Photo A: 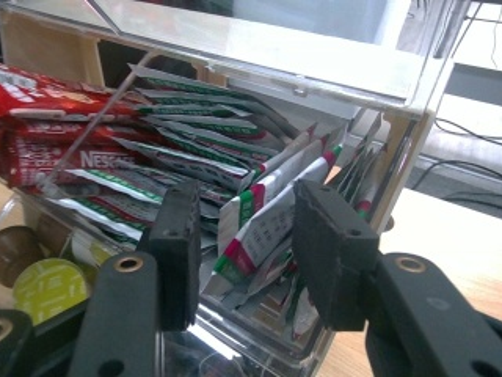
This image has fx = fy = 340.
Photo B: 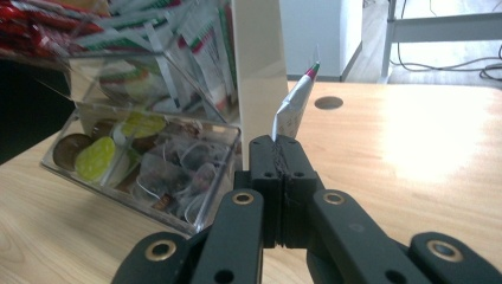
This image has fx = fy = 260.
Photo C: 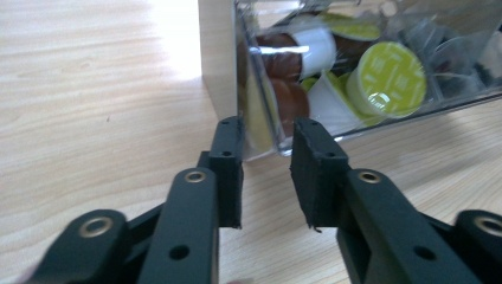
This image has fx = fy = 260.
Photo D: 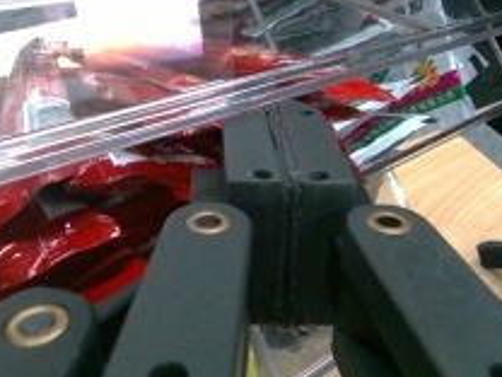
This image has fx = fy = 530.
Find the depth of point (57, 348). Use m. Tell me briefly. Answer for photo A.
Roughly 0.058 m.
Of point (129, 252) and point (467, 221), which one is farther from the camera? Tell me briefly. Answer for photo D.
Point (467, 221), by depth.
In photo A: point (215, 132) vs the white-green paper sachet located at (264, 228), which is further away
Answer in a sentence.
The more distant is point (215, 132).
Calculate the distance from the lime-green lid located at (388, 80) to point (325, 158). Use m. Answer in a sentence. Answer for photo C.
It's about 0.129 m.
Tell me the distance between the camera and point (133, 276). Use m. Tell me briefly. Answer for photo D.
0.125 m from the camera.
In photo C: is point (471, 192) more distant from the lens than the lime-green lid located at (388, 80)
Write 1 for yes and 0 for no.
1
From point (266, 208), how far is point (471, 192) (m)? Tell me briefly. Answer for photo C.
Straight line: 0.197 m.
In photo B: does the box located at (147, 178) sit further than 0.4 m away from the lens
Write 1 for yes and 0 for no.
0
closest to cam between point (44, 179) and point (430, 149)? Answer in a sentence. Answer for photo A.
I'd say point (44, 179).
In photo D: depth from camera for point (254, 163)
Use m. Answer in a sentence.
I'd say 0.092 m.
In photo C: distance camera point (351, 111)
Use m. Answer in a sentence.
That's 0.168 m.
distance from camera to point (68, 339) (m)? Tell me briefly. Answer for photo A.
Around 0.059 m.
